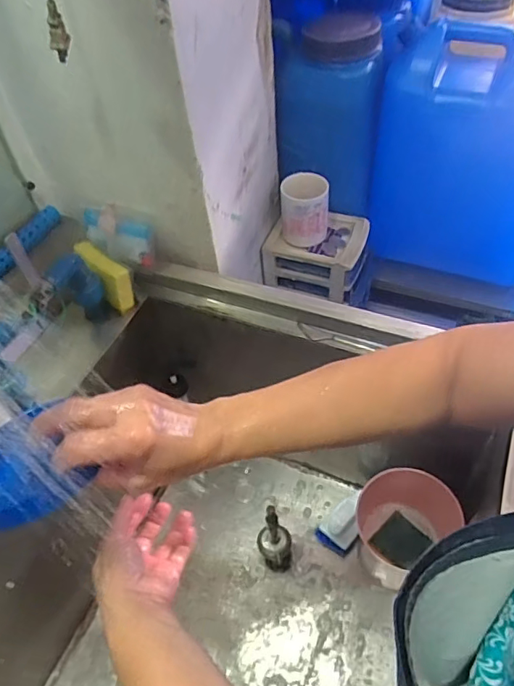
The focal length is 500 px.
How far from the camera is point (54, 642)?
0.815 meters

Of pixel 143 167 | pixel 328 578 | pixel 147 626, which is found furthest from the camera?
pixel 328 578

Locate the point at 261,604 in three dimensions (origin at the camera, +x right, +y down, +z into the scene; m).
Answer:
(0.008, 0.430, 0.812)

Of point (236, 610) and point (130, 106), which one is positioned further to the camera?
point (236, 610)

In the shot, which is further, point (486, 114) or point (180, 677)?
point (486, 114)

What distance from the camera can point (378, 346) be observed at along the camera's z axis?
643 millimetres

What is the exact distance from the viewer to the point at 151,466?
36.7 centimetres

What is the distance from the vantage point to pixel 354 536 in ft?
2.691

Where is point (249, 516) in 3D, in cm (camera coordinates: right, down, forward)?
(-1.3, 31.7, 90.7)

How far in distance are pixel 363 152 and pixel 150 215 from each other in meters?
0.420

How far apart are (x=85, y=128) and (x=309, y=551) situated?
726 mm

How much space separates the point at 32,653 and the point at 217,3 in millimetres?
958

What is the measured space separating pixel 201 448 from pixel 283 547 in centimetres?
47.7

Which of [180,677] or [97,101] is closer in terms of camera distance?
[180,677]

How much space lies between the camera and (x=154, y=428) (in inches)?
14.39

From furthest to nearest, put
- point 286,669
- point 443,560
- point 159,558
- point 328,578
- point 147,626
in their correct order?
point 328,578 → point 286,669 → point 159,558 → point 147,626 → point 443,560

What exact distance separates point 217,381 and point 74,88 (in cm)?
43.6

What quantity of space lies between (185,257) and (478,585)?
1.899ft

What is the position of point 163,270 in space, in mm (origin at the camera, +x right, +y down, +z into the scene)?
(-134, -103, 738)

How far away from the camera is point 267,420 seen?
40.0cm

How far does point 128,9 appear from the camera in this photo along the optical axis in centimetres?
50.0

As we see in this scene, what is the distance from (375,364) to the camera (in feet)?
1.337

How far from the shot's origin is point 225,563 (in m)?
0.860
